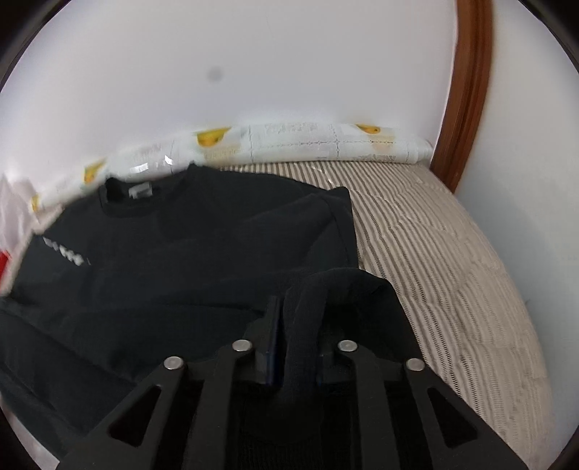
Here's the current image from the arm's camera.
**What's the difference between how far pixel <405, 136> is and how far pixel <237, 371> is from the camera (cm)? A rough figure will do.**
25

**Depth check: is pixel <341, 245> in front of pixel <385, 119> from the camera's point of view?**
Yes

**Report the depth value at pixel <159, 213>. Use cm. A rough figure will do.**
22

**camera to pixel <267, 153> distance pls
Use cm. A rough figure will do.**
29

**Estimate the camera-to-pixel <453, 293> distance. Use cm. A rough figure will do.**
17

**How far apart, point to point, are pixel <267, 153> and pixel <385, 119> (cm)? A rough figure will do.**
20

